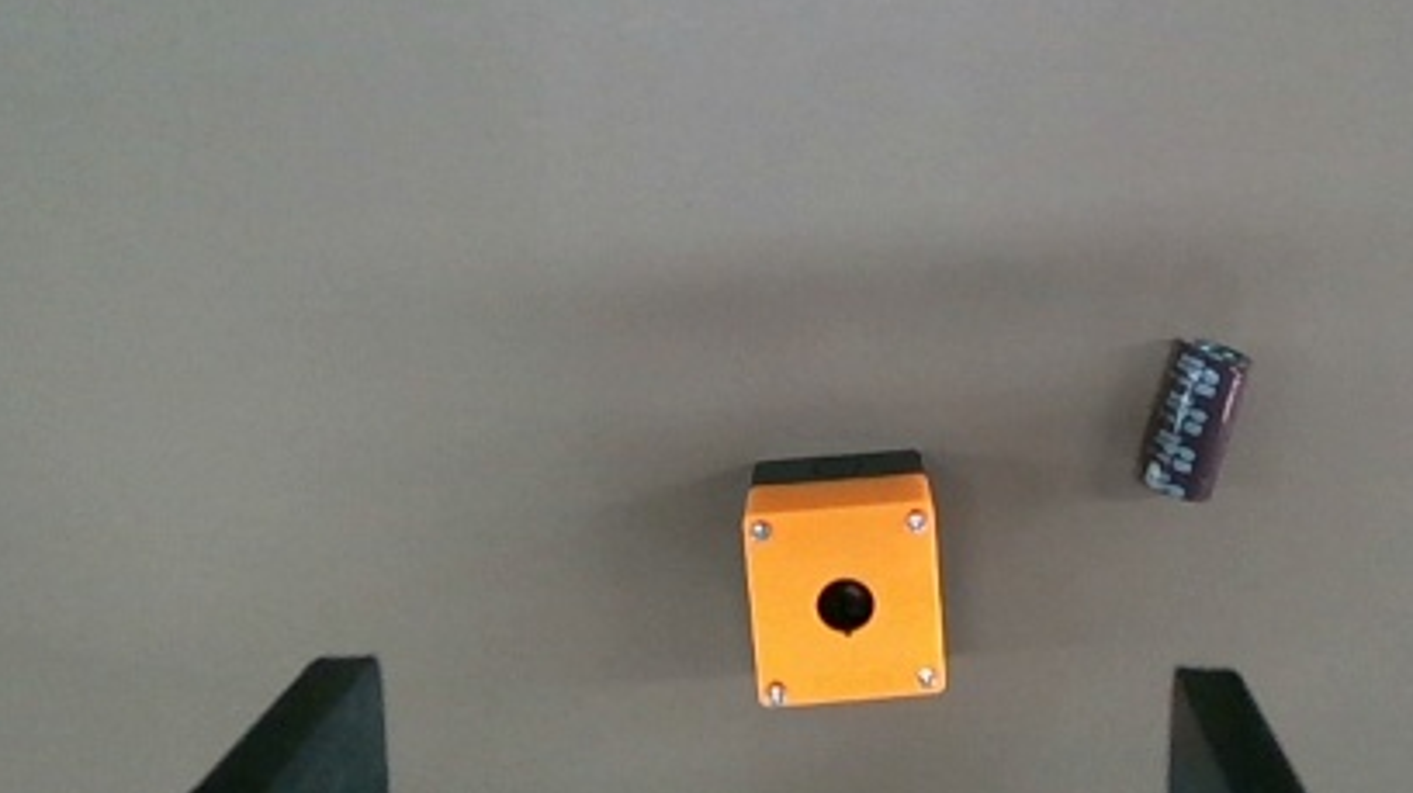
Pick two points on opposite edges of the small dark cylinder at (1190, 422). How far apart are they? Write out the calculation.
True span: about 6.5 cm
Opposite edges: (1168, 497), (1214, 345)
Apparent span = sqrt((1214 - 1168)^2 + (497 - 345)^2) = 159 px
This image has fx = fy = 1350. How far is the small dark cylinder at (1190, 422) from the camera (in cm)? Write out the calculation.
Distance = focal length * true span / apparent span = 1350 * 6.5 / 159 = 55.2 cm
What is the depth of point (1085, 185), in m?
0.550
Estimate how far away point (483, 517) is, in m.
0.563
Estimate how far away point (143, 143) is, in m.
0.534
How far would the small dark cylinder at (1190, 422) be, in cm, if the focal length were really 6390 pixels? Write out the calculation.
Distance = focal length * true span / apparent span = 6390 * 6.5 / 159 = 261.2 cm
